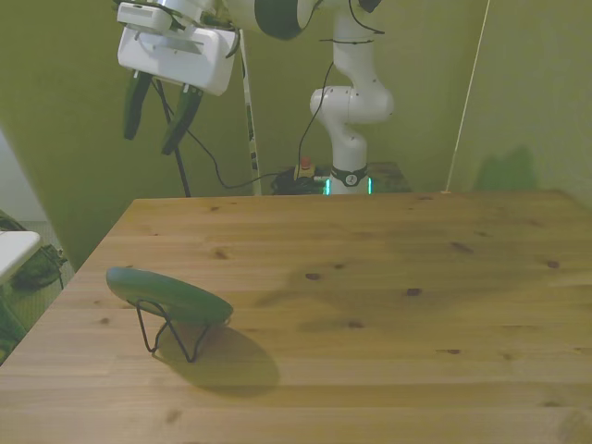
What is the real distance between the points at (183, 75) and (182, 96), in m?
0.027
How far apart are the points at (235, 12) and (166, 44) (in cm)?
12.6
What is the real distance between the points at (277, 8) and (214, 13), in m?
0.090
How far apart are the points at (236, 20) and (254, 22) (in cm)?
3.8
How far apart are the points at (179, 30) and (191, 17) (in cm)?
2.5
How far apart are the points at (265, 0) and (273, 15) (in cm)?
2.2
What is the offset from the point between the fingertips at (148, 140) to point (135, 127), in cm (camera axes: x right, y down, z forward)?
-2.7, -2.4, 1.9
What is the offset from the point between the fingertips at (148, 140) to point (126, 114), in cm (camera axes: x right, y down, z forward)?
-3.7, -4.1, 0.8
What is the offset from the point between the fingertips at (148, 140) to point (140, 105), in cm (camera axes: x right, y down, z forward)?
-1.7, -5.4, 1.2
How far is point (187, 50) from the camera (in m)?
0.477
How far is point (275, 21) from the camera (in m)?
0.522
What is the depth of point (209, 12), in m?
0.482
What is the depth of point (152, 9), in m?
0.493
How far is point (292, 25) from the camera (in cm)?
53.2
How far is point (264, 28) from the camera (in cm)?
54.8
